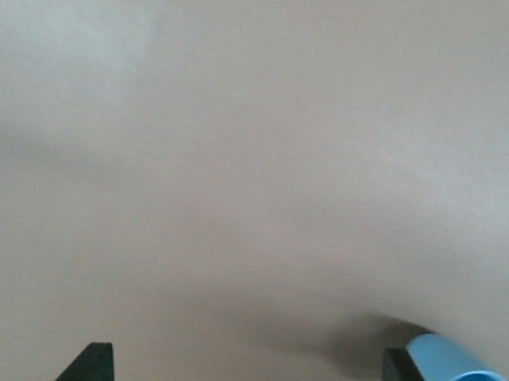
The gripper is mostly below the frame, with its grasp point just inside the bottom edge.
Prompt: how do i move the hand so it points straight at the blue cup, left/right and up/down
(in meters) Round it. Reply in plain English.
Response: To point right at the blue cup, I need to shift 0.17 m right and 0.12 m down.

Prompt: What depth would a depth sensor at the camera report for the blue cup in meters? Round it. Reply in plain English.
Response: As far as I can tell, the blue cup is 0.42 m from the camera.

